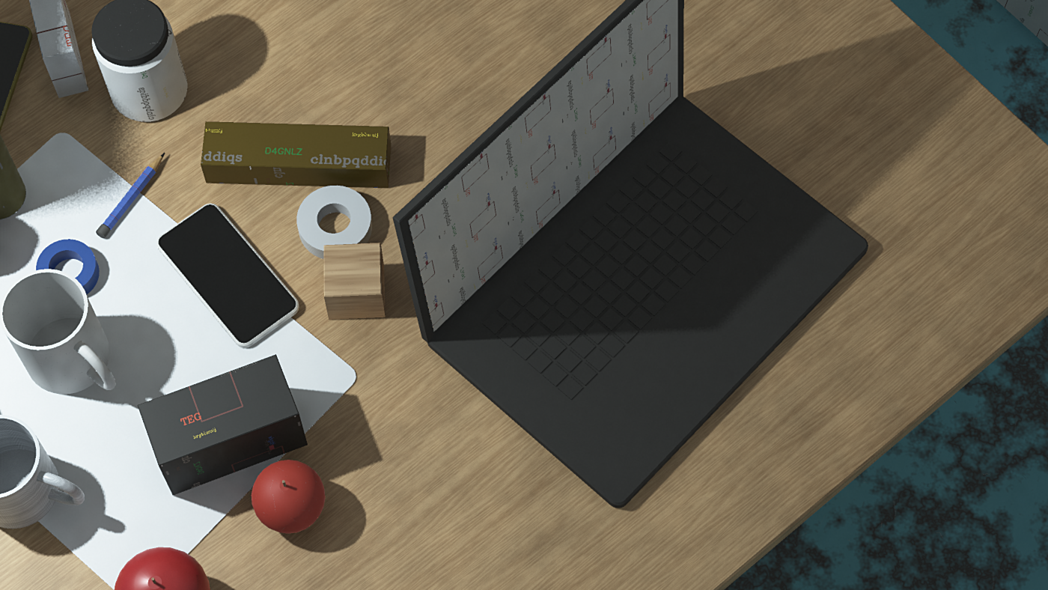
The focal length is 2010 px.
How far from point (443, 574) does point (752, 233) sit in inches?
17.19

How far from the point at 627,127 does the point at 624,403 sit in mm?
269

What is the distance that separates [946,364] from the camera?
6.085ft

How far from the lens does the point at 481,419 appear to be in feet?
6.008

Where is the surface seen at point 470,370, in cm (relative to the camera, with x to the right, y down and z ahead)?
(-4.9, 6.9, 183.8)

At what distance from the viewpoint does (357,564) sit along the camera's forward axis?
5.819 ft

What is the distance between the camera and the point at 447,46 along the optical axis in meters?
1.997

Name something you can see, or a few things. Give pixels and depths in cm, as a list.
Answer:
- phone [227, 275]: 188.0 cm
- mug [28, 477]: 171.9 cm

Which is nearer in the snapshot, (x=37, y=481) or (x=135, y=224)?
(x=37, y=481)

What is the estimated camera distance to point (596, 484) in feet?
5.882

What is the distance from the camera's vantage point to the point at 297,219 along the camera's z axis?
1.894 m

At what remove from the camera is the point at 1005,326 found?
1871 millimetres

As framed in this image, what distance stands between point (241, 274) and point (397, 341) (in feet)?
0.527

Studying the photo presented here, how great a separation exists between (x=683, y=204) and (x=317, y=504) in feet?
1.493

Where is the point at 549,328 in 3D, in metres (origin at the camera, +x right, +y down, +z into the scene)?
(0.023, 0.031, 1.855)

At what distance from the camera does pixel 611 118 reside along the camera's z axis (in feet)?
6.101

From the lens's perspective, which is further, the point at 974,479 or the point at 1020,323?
the point at 974,479

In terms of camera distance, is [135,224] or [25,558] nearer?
[25,558]
